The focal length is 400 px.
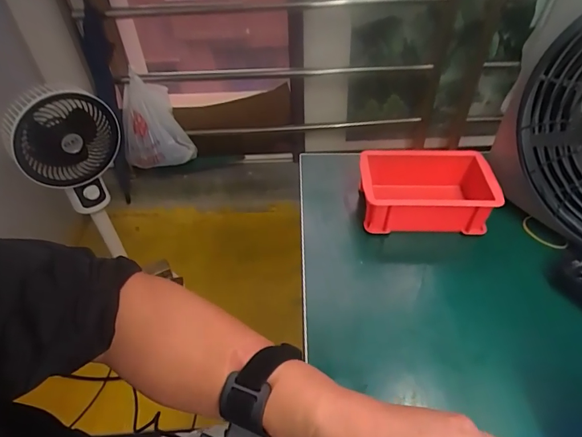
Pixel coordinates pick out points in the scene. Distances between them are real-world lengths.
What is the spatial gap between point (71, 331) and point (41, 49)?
1.38m

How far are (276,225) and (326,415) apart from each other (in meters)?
1.40

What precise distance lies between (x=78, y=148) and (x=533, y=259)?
0.92m

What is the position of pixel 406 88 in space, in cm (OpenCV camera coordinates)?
(38.2, -42.9, 133.0)

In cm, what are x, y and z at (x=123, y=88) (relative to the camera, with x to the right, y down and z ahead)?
(-59.4, -46.1, 143.1)

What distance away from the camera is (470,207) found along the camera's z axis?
17.18 inches

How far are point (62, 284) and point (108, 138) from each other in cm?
78.6

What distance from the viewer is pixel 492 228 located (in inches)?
18.59

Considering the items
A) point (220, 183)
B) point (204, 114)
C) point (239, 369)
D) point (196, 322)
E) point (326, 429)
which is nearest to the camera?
point (326, 429)

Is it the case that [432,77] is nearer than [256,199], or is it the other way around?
[432,77]

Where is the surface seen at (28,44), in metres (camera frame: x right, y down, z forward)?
(-0.873, -0.580, 1.339)

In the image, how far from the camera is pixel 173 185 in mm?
1686

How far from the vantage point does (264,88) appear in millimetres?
1402

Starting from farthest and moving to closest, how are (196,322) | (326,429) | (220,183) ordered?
(220,183) > (196,322) > (326,429)

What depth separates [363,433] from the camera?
0.24 m

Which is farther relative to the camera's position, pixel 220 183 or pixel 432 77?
pixel 220 183

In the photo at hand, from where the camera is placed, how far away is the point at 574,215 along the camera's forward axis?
427 mm

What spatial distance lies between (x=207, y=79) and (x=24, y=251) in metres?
1.24

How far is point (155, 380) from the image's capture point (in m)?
0.32

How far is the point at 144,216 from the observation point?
174.9 cm

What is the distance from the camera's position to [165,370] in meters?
0.31

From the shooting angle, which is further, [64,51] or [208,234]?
[208,234]

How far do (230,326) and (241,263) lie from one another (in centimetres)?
140.1
